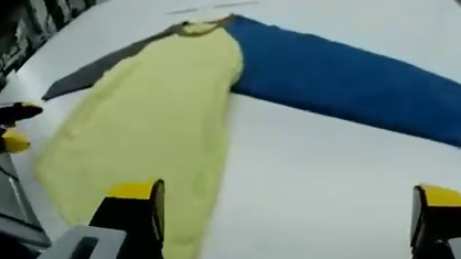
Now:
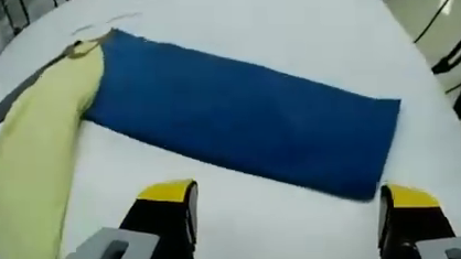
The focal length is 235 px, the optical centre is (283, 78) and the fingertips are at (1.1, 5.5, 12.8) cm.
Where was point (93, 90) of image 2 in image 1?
[238, 67]
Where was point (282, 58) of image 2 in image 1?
[399, 53]
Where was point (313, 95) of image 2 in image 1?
[433, 83]
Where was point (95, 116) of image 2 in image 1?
[249, 90]
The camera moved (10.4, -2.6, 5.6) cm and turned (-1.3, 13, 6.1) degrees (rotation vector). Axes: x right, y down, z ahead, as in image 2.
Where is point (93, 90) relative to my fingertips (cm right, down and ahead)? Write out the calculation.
In image 1: (238, 67)
Lens distortion: too large to triangulate
Depth: about 21.1 cm
Right of the camera: about -22.7 cm
Down from the camera: about 1.5 cm
From the fingertips = (right, down, depth) - fingertips = (-22.7, 1.5, 21.1) - (1.1, 5.5, 12.8) = (-23.8, -4.0, 8.3) cm
Between the fingers? no
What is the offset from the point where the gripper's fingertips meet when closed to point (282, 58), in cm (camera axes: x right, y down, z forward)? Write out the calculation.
In image 1: (399, 53)
Lens distortion: too large to triangulate
Depth: about 23.6 cm
Right of the camera = (x - centre x) * depth / focal length = (282 - 283) * 23.6 / 235 = -0.1 cm
Down from the camera = (y - centre y) * depth / focal length = (58 - 78) * 23.6 / 235 = -2.0 cm
From the fingertips = (right, down, depth) - fingertips = (-0.1, -2.0, 23.6) - (1.1, 5.5, 12.8) = (-1.2, -7.5, 10.8) cm
Between the fingers? no
